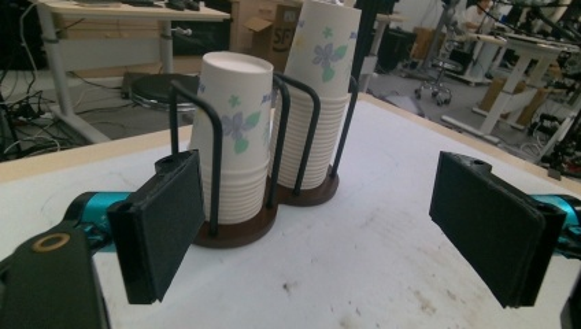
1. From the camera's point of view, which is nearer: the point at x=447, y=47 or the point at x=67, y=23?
point at x=67, y=23
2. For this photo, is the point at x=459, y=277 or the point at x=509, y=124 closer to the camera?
point at x=459, y=277
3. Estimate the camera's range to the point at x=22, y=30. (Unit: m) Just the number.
1.79
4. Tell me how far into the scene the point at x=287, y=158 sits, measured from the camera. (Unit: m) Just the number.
0.31
